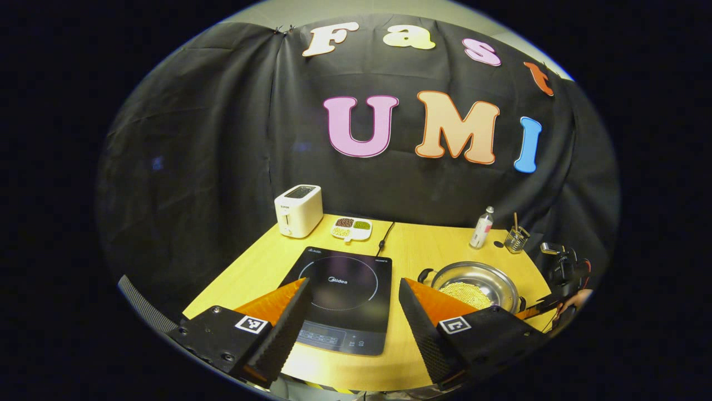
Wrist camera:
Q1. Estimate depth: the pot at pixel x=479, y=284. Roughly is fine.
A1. 37 cm

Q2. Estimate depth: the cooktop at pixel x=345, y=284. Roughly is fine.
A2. 39 cm

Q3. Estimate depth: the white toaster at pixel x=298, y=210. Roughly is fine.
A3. 61 cm

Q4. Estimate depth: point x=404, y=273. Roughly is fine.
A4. 48 cm

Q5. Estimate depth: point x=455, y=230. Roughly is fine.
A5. 69 cm

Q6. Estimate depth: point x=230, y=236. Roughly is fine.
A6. 70 cm

